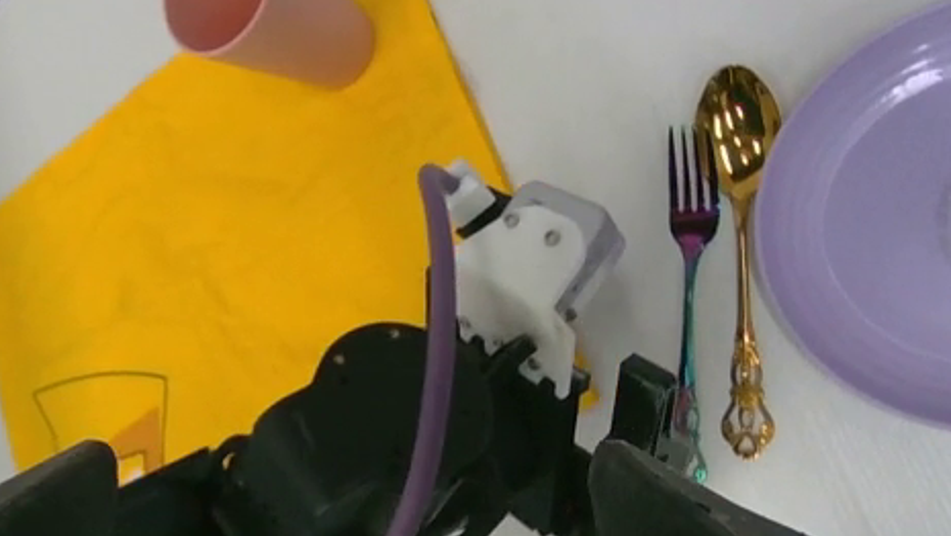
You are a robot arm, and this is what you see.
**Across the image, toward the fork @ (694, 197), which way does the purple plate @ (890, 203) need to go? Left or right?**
left

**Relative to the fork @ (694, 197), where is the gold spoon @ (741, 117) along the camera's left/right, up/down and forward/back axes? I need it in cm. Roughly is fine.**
right 1, up 4, back 3

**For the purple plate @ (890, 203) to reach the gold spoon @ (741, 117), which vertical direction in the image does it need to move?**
up

